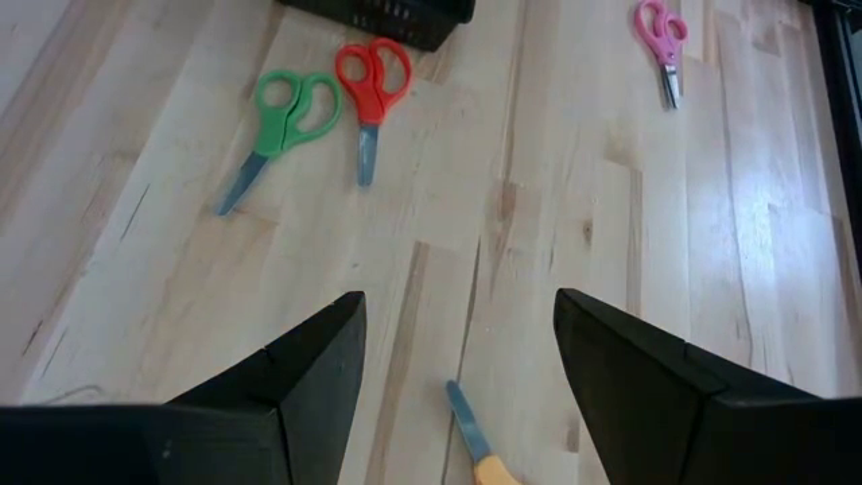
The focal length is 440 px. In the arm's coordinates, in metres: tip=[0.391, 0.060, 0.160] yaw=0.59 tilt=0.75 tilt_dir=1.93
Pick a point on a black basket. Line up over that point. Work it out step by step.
Black basket: pixel (418, 22)
Spot straight below the gripper: (388, 366)
Gap right in the picture: about 0.007 m
Gap up in the picture: about 0.228 m
Picture right, in the arm's axes = (cos(yaw), sin(yaw)) = (cos(0.59), sin(0.59)) = (0.831, 0.556)
Picture up, in the arm's axes = (-sin(yaw), cos(yaw)) = (-0.556, 0.831)
Move = gap right * picture right + gap up * picture up = 0.007 * (0.831, 0.556) + 0.228 * (-0.556, 0.831) = (-0.121, 0.193) m
Goal = tip + move = (0.391, 0.060) + (-0.121, 0.193) = (0.270, 0.253) m
Distance to move = sqrt((-0.121)^2 + 0.193^2) = 0.228 m
Lined up already (within 0.02 m)? 0.228 >= 0.02, so no
